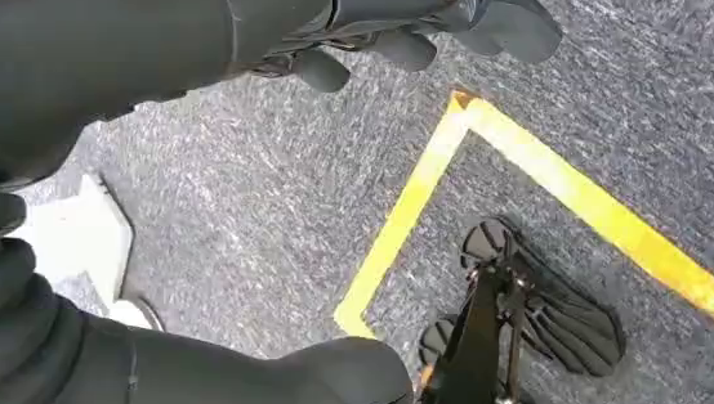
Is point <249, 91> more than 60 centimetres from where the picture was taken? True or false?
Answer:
true
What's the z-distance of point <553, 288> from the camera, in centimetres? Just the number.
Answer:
62
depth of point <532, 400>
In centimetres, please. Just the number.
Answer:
68
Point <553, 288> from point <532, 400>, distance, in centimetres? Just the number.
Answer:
16
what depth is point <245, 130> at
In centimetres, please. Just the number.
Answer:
108
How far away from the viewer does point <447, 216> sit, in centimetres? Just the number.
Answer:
75
